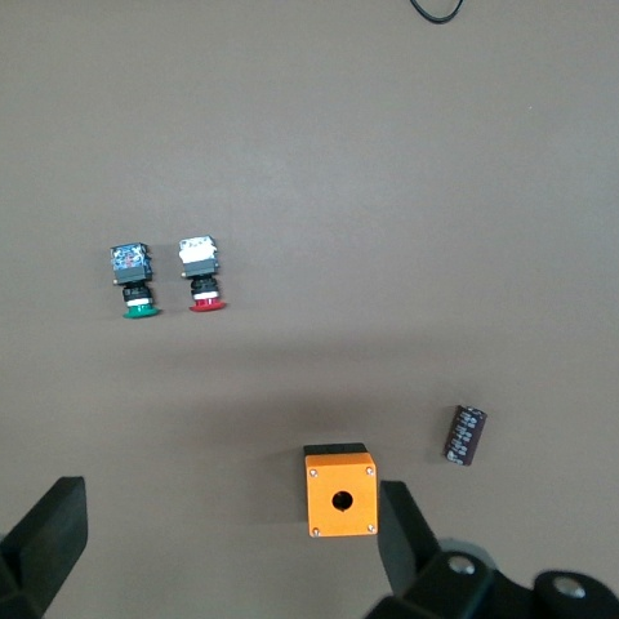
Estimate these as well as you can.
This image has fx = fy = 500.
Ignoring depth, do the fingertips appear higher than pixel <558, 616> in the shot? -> Yes.
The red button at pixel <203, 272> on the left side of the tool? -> yes
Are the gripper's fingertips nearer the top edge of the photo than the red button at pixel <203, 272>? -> No.
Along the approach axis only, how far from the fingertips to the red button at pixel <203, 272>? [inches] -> Still 14.9 inches.
